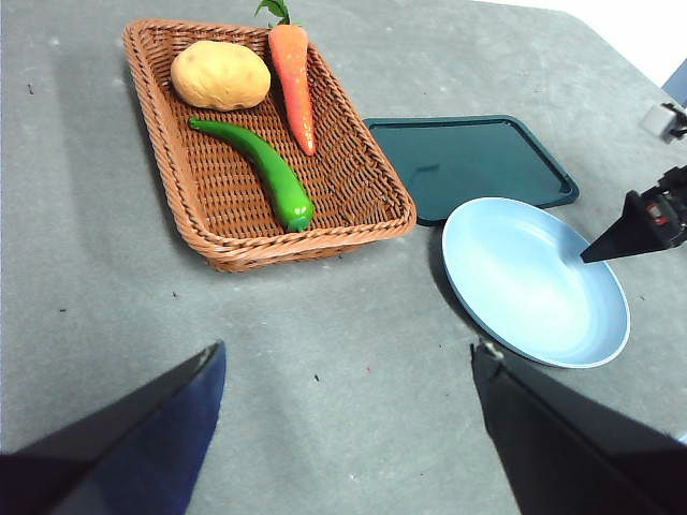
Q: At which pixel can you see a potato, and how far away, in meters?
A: <219, 74>, 0.452 metres
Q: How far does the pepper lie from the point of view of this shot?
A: 0.427 metres.
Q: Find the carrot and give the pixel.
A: <293, 74>
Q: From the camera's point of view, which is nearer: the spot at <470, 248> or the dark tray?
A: The spot at <470, 248>.
